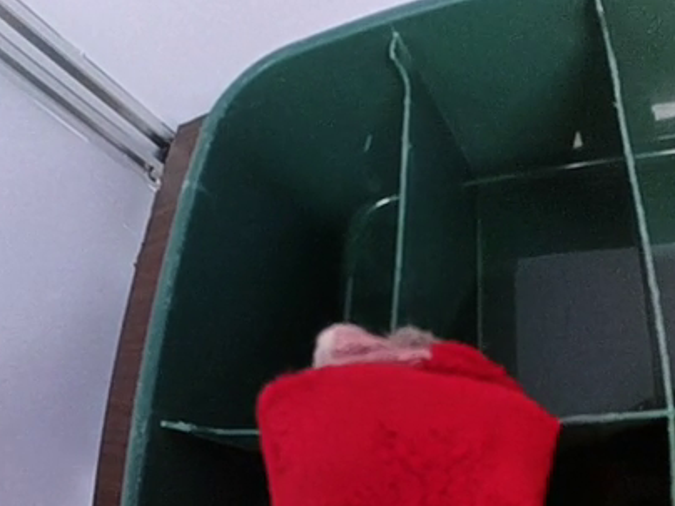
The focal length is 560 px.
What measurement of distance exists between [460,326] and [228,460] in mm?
82

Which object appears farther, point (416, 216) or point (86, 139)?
point (86, 139)

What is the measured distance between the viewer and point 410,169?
152mm

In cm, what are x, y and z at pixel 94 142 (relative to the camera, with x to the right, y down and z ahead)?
(-16.5, -7.7, 35.5)

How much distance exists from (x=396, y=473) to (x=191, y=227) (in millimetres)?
108

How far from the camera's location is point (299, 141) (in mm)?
200

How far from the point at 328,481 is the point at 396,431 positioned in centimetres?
1.2

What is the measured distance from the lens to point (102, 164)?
14.12 inches

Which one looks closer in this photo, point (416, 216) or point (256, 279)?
point (416, 216)

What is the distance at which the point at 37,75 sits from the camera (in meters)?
0.315

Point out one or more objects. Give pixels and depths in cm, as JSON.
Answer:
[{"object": "dark green tray", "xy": [186, 308], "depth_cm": 15.4}, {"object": "rolled red sock", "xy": [406, 491], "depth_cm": 7.3}]

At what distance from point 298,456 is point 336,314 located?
0.141 metres

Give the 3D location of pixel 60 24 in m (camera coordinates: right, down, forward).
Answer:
(-0.173, -0.143, 0.304)

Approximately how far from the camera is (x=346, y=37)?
0.543ft

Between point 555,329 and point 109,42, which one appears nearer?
point 555,329

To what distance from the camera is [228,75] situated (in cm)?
33.8

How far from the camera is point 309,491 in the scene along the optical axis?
0.244ft

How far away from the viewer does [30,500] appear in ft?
0.823
